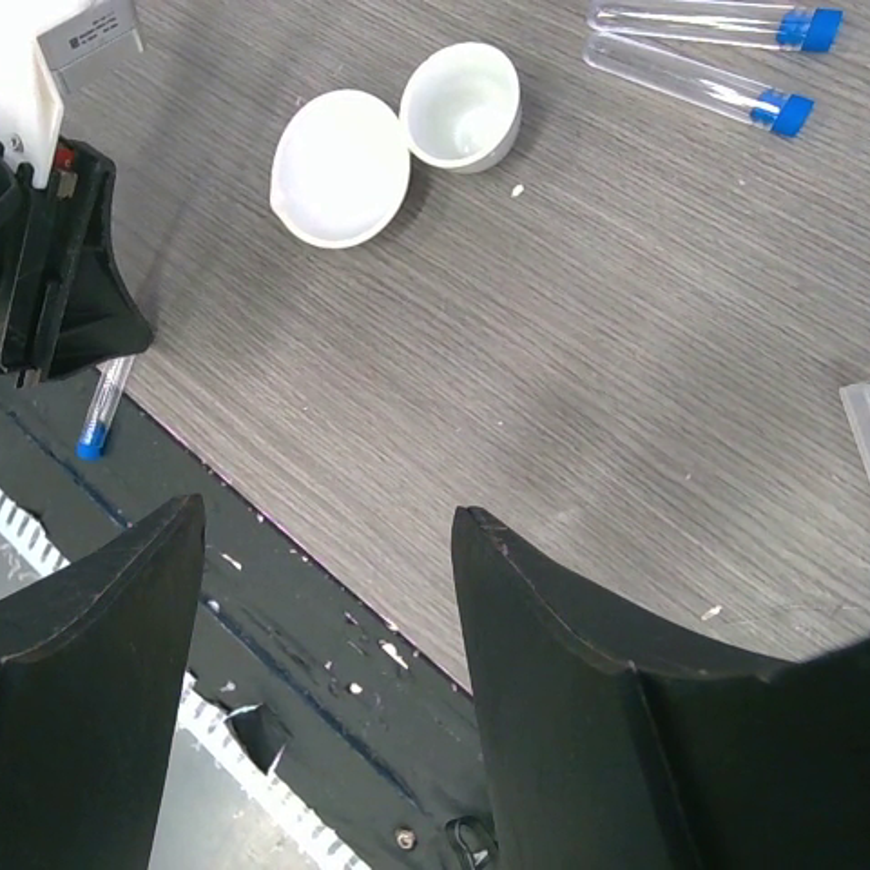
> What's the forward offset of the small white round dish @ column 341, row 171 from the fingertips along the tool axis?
About 206 mm.
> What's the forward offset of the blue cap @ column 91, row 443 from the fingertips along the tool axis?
About 164 mm.
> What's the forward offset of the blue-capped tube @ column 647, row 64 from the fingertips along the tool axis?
About 199 mm.
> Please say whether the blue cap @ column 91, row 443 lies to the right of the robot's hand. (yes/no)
No.
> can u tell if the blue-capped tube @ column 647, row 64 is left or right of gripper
Right.
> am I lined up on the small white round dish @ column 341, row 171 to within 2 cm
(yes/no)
No.
